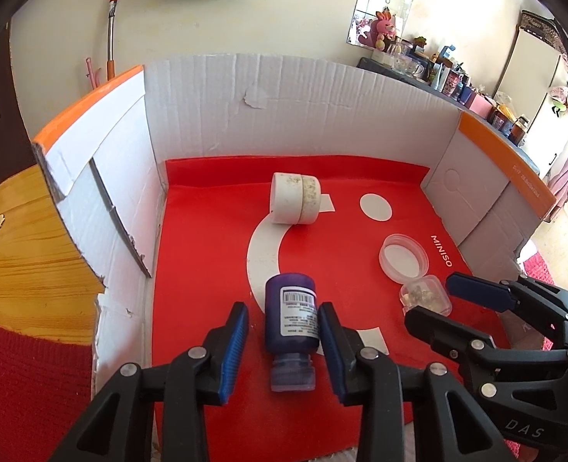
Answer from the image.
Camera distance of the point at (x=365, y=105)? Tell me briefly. Around 16.6 cm.
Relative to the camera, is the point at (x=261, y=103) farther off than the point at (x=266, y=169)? no
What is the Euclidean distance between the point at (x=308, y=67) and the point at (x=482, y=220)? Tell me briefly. ~19.8 cm
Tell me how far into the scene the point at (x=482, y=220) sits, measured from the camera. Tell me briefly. It's roughly 16.3 cm from the lens.
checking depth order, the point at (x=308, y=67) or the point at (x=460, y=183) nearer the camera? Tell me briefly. Looks like the point at (x=308, y=67).
